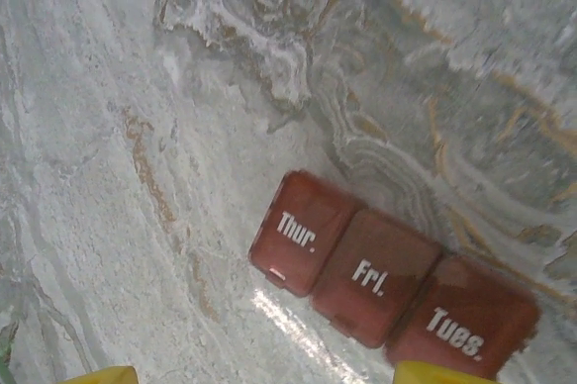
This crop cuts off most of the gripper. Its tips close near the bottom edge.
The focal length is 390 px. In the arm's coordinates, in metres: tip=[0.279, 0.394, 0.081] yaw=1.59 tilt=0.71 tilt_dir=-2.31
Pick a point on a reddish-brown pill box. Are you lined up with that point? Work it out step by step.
Reddish-brown pill box: at (474, 319)
Spot straight below the gripper: (354, 330)
Error right in the image ≈ 0.042 m
Error up in the image ≈ 0.012 m
Image right, in the arm's axes = (cos(yaw), sin(yaw)) = (cos(1.59), sin(1.59)) = (-0.019, 1.000)
Image up, in the arm's axes = (-sin(yaw), cos(yaw)) = (-1.000, -0.019)
Move = error right · image right + error up · image up = 0.042 · (-0.019, 1.000) + 0.012 · (-1.000, -0.019) = (-0.013, 0.042) m
Goal = tip + move = (0.279, 0.394) + (-0.013, 0.042) = (0.266, 0.436) m
Distance to move = √((-0.013)² + 0.042²) = 0.044 m
Lined up (within 0.02 m)? 0.044 ≥ 0.02, so no
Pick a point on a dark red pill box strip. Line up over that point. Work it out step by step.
Dark red pill box strip: at (386, 285)
Spot straight below the gripper: (354, 330)
Error right in the image ≈ 0.018 m
Error up in the image ≈ 0.021 m
Image right, in the arm's axes = (cos(yaw), sin(yaw)) = (cos(1.59), sin(1.59)) = (-0.019, 1.000)
Image up, in the arm's axes = (-sin(yaw), cos(yaw)) = (-1.000, -0.019)
Move = error right · image right + error up · image up = 0.018 · (-0.019, 1.000) + 0.021 · (-1.000, -0.019) = (-0.021, 0.018) m
Goal = tip + move = (0.279, 0.394) + (-0.021, 0.018) = (0.258, 0.412) m
Distance to move = √((-0.021)² + 0.018²) = 0.028 m
Lined up already (within 0.02 m)? 0.028 ≥ 0.02, so no
